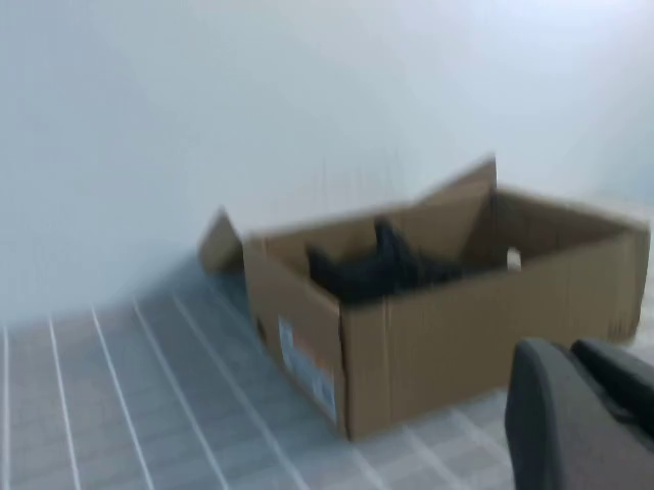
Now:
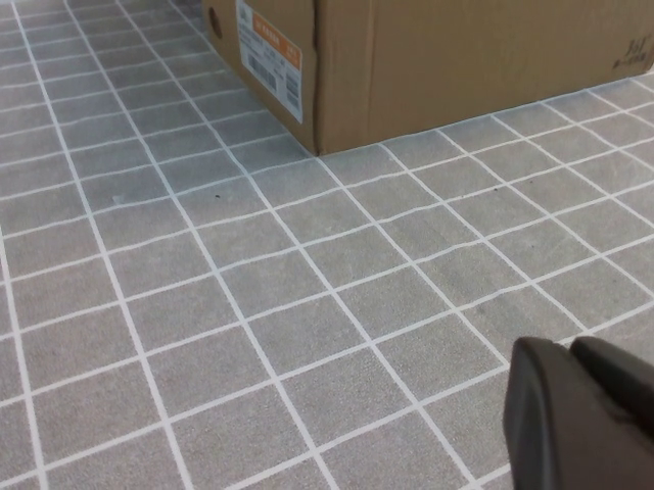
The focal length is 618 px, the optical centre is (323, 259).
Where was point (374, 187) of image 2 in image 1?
[402, 473]
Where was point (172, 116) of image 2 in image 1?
[229, 416]
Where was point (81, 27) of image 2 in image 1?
[151, 334]
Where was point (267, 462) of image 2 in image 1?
out of view
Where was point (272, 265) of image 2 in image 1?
out of view
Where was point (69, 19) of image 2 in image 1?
[142, 328]
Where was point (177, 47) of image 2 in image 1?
[229, 345]
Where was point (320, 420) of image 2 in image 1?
out of view
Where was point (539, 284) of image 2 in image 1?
out of view
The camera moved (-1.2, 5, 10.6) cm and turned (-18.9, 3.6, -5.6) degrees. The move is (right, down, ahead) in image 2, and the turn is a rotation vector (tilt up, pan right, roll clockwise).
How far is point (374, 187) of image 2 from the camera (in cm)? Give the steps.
In image 1: (402, 473)
Lens distortion: small
Corrected for the turn = (402, 473) rotated by (18.9, -3.6, 5.6) degrees = (349, 265)
Shift in y = 265 − 187 = 78 px
Pixels from centre = 265 − 259 = 6 px
Depth = (focal length × move down − pixels from centre × move ahead) / shift = (618 × 5 − 6 × 10.6) / 78 = (3090 − 63.6) / 78 = 3026.4 / 78 = 38.8 cm
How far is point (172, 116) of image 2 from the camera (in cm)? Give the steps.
In image 1: (229, 416)
Lens distortion: small
Corrected for the turn = (229, 416) rotated by (18.9, -3.6, 5.6) degrees = (187, 198)
Shift in y = 198 − 116 = 82 px
Pixels from centre = 198 − 259 = -61 px
Depth = (focal length × move down − pixels from centre × move ahead) / shift = (618 × 5 − (-61) × 10.6) / 82 = (3090 − (-646.6)) / 82 = 3736.6 / 82 = 45.6 cm
